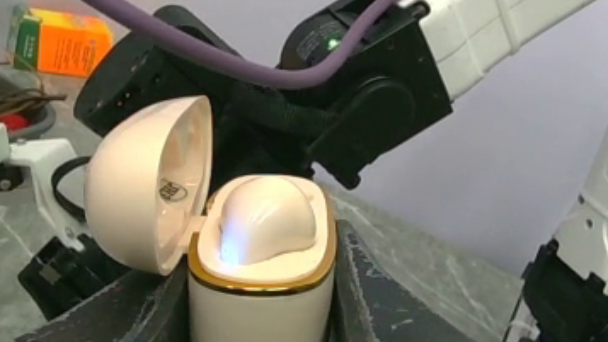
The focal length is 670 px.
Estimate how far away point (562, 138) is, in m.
0.76
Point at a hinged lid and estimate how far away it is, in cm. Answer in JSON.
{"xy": [150, 169], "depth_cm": 9.7}
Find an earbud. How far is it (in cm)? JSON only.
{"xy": [266, 216], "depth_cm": 10.0}
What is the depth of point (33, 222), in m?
0.58
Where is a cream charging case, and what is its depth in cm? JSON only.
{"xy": [259, 302], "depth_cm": 9.3}
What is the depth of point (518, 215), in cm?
79.9
